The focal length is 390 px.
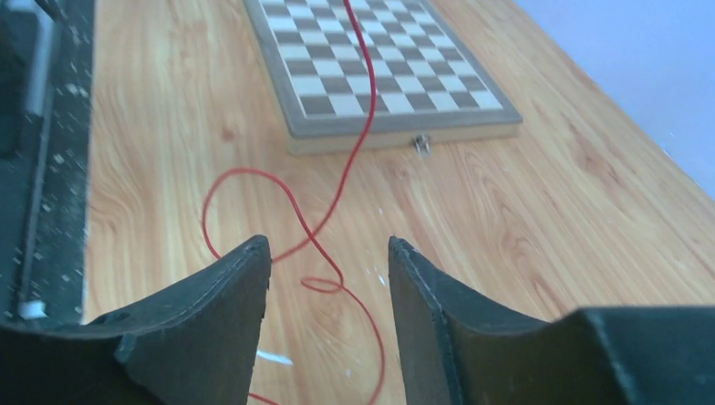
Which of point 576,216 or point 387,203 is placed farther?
point 576,216

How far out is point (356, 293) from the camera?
1.008 feet

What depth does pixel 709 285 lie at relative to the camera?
1.380ft

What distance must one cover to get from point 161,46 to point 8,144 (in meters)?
0.190

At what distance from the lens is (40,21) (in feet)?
1.270

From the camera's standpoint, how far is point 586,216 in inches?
17.19

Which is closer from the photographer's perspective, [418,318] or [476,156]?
[418,318]

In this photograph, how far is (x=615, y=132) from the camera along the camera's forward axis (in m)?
0.563

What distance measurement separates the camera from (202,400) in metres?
0.080

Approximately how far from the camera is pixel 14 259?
0.829 feet

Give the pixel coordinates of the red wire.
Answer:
(348, 167)

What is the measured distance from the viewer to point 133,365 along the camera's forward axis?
0.178ft

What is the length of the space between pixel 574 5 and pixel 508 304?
1.890ft

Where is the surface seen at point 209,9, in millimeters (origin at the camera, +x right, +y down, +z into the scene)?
(-189, -245, 487)

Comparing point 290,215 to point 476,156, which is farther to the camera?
point 476,156

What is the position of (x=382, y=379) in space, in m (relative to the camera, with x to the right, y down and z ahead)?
(0.017, 0.123, 0.274)

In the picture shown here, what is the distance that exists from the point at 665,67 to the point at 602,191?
0.780 ft

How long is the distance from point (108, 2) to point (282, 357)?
455 mm
